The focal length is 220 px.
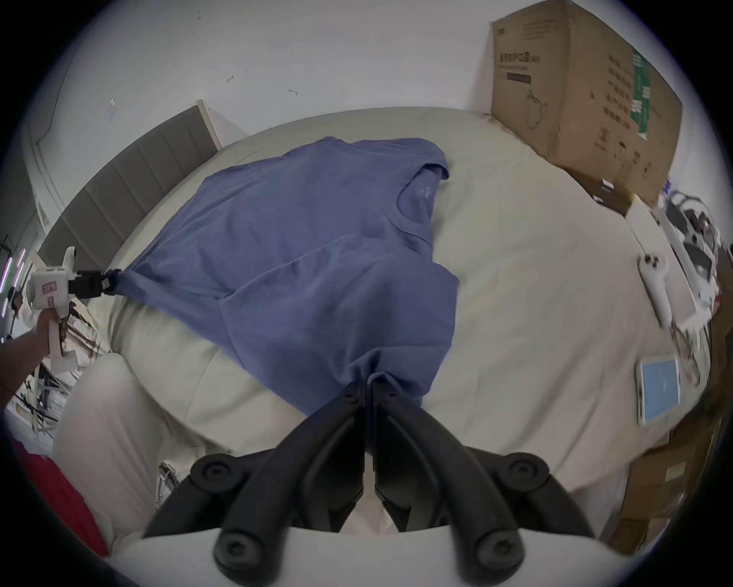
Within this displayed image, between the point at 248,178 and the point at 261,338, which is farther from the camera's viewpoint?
the point at 248,178

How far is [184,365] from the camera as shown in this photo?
0.174 meters

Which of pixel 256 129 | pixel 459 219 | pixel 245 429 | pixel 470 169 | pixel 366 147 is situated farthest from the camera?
pixel 256 129

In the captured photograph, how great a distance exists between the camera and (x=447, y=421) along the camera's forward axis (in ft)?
0.420

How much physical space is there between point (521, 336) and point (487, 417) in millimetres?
73

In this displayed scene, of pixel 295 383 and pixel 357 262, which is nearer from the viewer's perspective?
pixel 295 383

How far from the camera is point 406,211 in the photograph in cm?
24.0

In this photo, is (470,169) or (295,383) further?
(470,169)

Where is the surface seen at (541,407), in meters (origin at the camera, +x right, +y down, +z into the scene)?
(0.135, 0.088, 0.115)

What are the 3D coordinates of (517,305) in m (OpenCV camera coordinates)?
(0.137, 0.010, 0.166)

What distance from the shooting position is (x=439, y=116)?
0.571 metres

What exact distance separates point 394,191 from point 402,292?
0.166 m

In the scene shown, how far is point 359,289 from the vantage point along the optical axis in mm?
169

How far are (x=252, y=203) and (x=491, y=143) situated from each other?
0.546 metres

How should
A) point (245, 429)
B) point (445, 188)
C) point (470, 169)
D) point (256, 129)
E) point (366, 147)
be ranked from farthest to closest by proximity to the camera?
point (256, 129), point (366, 147), point (470, 169), point (445, 188), point (245, 429)

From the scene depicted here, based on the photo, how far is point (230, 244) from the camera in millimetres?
254

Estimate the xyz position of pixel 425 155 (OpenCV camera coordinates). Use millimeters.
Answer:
(100, -236, 314)

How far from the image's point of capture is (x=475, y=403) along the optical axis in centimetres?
13.1

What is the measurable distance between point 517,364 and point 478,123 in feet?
2.571

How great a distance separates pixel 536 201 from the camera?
24.7 cm

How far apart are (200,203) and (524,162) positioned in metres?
0.727

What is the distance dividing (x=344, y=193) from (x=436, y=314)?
0.695 ft

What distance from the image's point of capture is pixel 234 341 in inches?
6.65
